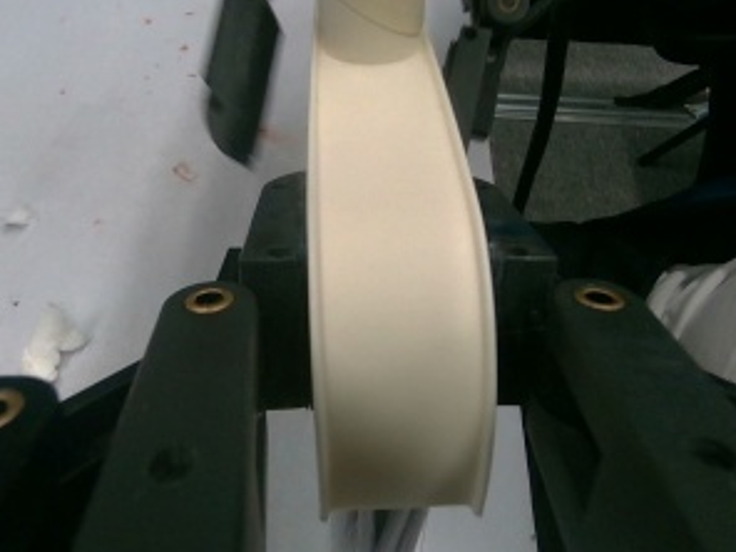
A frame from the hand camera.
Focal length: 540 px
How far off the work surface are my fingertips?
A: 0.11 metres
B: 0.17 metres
A: 0.11 metres
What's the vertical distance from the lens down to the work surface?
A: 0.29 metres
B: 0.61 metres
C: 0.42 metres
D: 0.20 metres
D: 0.20 metres
